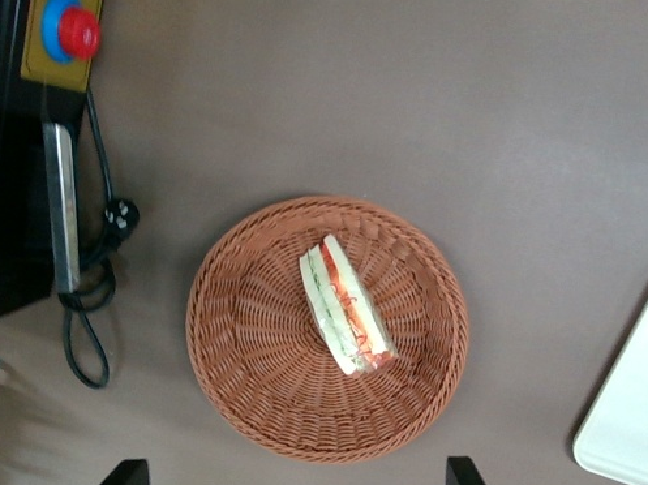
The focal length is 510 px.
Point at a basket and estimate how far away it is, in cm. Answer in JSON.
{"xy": [257, 356], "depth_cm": 58.2}
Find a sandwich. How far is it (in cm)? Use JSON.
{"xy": [344, 305], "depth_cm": 47.5}
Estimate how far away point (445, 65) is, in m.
0.506
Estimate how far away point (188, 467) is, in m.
0.641
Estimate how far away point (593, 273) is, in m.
0.557
